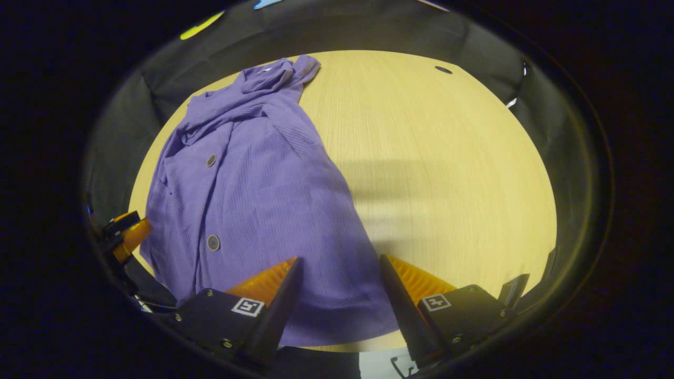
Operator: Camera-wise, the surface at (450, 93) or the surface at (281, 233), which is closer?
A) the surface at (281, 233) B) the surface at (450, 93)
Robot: A) the surface at (281, 233)
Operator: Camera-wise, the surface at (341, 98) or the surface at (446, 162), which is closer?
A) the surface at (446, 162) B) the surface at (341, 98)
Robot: A) the surface at (446, 162)
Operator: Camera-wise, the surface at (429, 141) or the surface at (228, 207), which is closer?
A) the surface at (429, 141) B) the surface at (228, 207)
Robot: B) the surface at (228, 207)
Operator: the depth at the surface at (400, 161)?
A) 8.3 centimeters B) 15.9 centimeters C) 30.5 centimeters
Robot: B) 15.9 centimeters
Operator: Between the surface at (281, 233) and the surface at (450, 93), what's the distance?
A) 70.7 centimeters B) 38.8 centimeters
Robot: B) 38.8 centimeters
